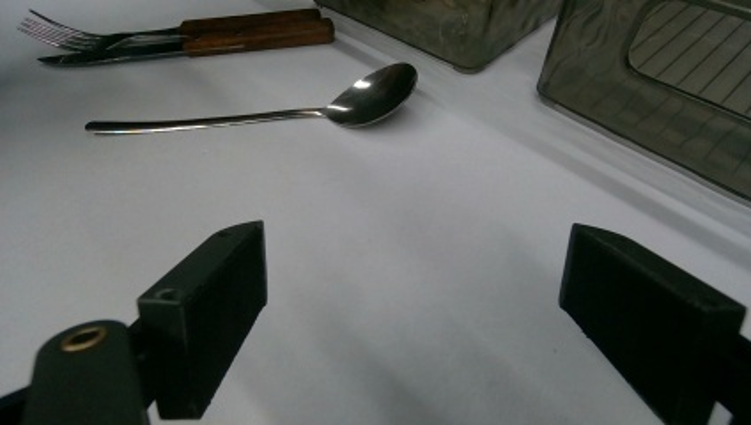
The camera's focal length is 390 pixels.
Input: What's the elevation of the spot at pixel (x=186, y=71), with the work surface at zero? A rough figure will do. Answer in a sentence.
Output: Its height is 0 inches.
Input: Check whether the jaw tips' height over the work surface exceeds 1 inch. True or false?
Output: true
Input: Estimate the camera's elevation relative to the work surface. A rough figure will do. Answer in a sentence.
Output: It's 5 inches up.
